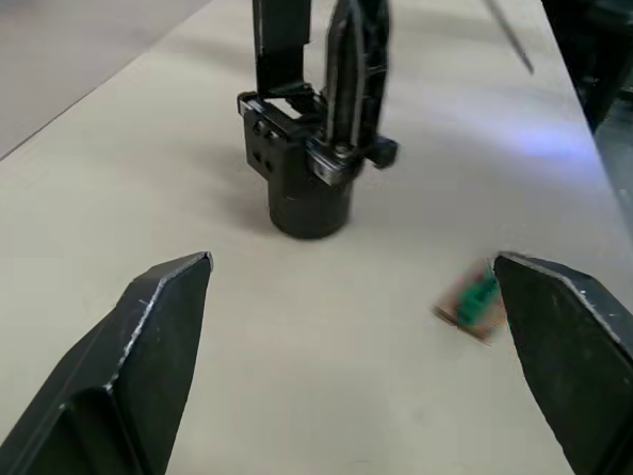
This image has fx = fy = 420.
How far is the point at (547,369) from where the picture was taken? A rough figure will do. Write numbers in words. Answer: eight centimetres
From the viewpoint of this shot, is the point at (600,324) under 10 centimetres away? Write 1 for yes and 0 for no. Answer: 1
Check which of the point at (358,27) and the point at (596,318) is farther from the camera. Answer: the point at (358,27)
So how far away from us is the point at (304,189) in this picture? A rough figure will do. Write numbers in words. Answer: twenty-one centimetres
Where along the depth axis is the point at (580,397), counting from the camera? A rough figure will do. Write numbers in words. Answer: seven centimetres
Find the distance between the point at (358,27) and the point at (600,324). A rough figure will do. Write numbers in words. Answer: thirteen centimetres
